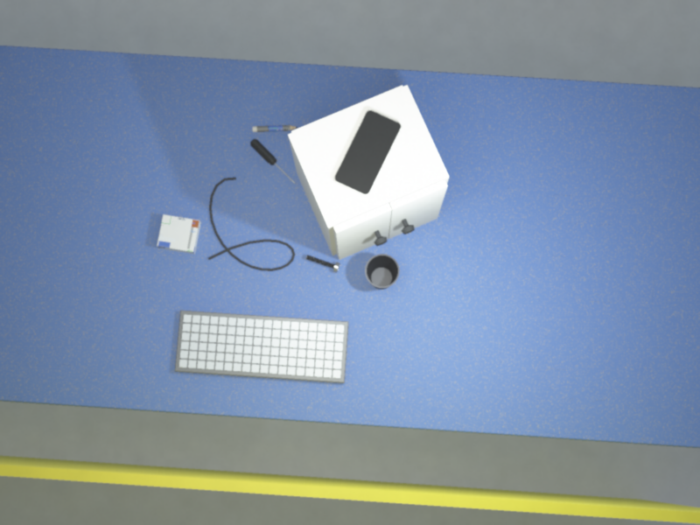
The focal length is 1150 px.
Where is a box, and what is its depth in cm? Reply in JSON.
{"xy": [178, 234], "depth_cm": 244.2}
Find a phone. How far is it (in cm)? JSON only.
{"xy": [367, 152], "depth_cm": 217.3}
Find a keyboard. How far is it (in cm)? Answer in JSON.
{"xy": [262, 346], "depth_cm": 241.1}
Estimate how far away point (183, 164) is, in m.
2.49
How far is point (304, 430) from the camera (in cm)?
302.7
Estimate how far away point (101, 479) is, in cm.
210.6
